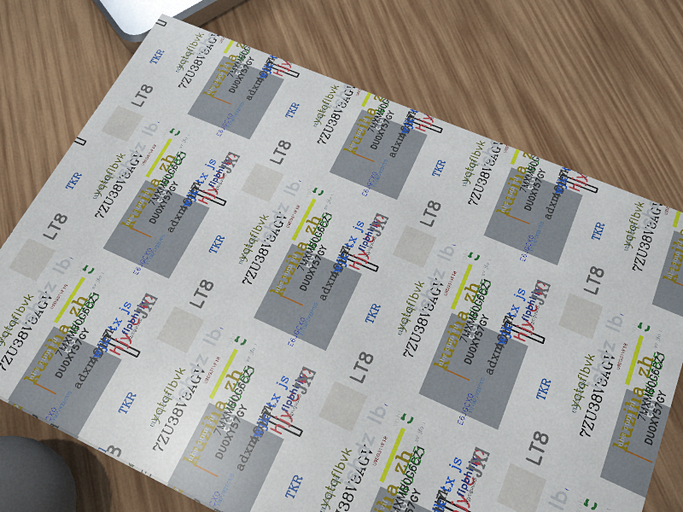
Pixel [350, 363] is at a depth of eighteen centimetres.
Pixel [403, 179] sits twenty centimetres from the camera.
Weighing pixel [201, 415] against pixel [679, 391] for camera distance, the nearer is pixel [201, 415].
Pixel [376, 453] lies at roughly seventeen centimetres from the camera.
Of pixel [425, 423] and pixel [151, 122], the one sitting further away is pixel [151, 122].
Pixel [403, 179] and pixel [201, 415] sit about ten centimetres from each other.
